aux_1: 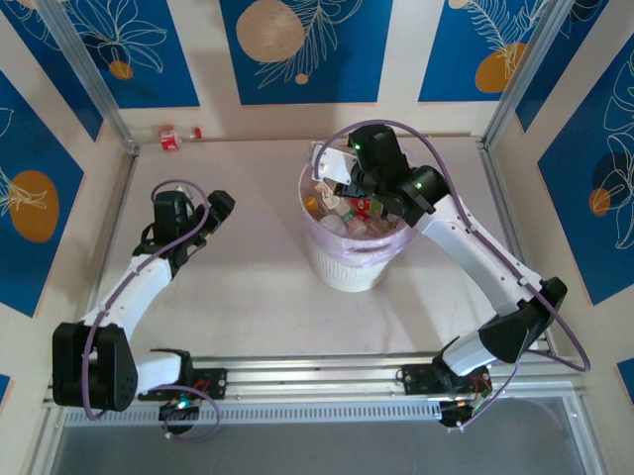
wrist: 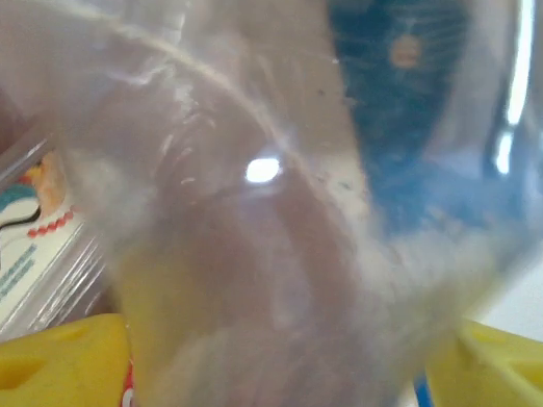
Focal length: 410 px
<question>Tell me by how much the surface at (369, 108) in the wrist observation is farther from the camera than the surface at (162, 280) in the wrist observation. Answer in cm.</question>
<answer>The surface at (369, 108) in the wrist observation sits 38.9 centimeters further back.</answer>
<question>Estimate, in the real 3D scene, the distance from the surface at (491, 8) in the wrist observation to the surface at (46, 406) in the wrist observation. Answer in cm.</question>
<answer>It comes to 47.2 centimeters.</answer>
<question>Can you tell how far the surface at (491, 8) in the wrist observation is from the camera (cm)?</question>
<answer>The depth is 39.4 centimeters.</answer>
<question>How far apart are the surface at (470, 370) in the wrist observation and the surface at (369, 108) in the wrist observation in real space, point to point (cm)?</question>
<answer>The distance is about 46.7 centimeters.</answer>
